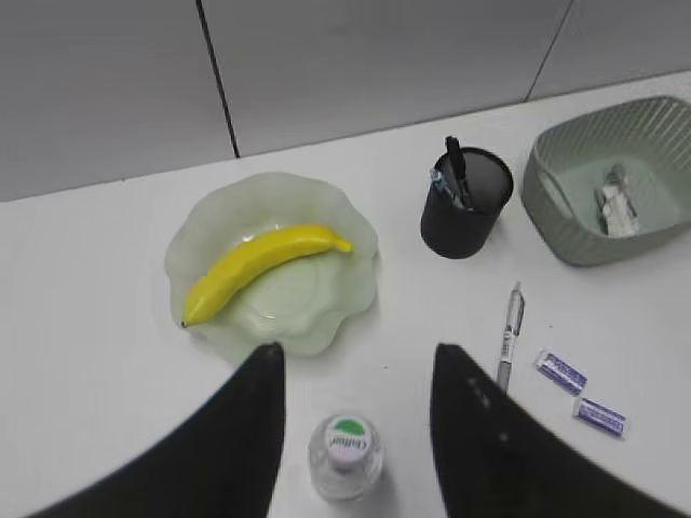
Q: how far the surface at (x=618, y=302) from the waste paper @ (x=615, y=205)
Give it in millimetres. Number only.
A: 109
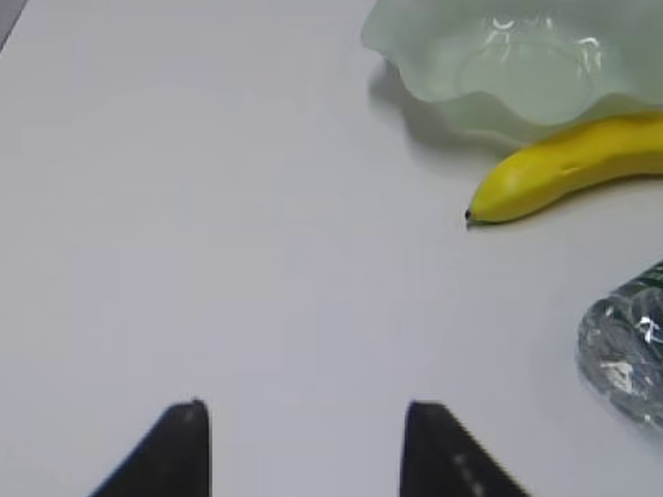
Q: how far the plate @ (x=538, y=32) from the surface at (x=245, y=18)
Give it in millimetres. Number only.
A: 223
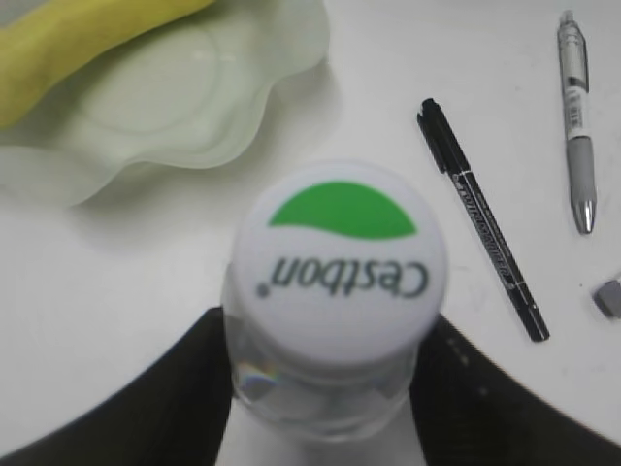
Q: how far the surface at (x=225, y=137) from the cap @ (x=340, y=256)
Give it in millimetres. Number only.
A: 173
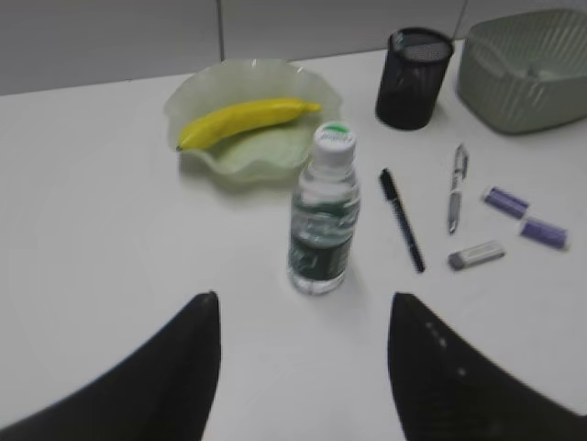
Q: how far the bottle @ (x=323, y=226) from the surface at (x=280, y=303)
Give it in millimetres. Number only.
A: 108
